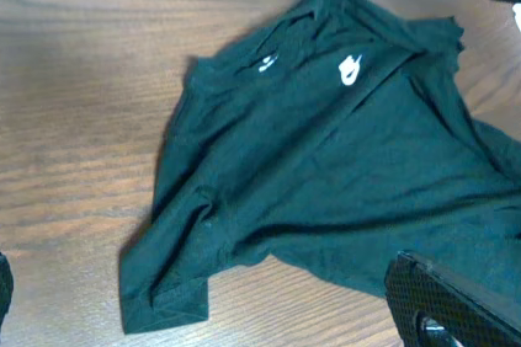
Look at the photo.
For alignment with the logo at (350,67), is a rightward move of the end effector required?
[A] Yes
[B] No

A

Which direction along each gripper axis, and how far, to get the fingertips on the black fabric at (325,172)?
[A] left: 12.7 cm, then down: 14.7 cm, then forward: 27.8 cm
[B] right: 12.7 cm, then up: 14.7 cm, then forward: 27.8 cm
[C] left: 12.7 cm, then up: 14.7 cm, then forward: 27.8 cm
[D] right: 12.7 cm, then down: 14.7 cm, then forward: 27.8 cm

D

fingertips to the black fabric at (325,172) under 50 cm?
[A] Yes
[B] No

A

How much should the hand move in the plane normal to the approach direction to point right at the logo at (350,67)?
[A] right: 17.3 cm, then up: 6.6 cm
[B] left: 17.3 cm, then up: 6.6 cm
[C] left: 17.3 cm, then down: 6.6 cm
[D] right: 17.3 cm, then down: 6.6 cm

D

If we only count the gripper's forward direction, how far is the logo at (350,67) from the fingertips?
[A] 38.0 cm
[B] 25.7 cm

A

